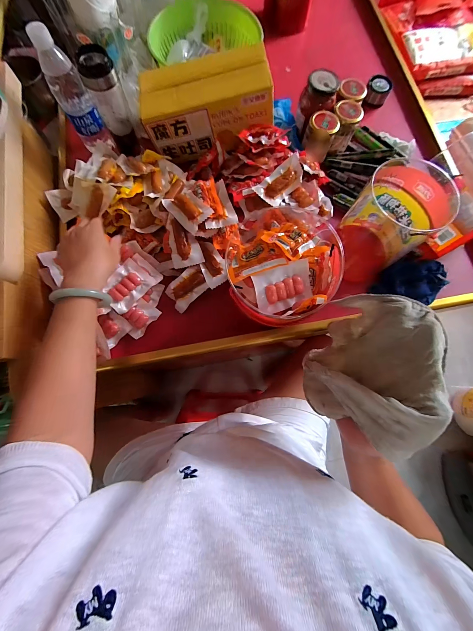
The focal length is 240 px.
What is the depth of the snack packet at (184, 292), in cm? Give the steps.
Edges: (168, 297), (200, 268)
Actual size ≈ 8.7 cm
Size in pixels = √((200 − 168)² + (297 − 268)²) = 43 px
Depth = focal length × actual size ÷ size in pixels = 240 × 8.7 ÷ 43 = 48.6 cm
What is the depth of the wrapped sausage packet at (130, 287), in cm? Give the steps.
Edges: (111, 308), (154, 268)
Actual size ≈ 11.2 cm
Size in pixels = √((154 − 111)² + (308 − 268)²) = 59 px
Depth = focal length × actual size ÷ size in pixels = 240 × 11.2 ÷ 59 = 45.6 cm
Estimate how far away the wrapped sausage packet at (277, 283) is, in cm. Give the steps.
Edges: (255, 295), (310, 281)
Actual size ≈ 8.8 cm
Size in pixels = √((310 − 255)² + (295 − 281)²) = 57 px
Depth = focal length × actual size ÷ size in pixels = 240 × 8.8 ÷ 57 = 37.1 cm
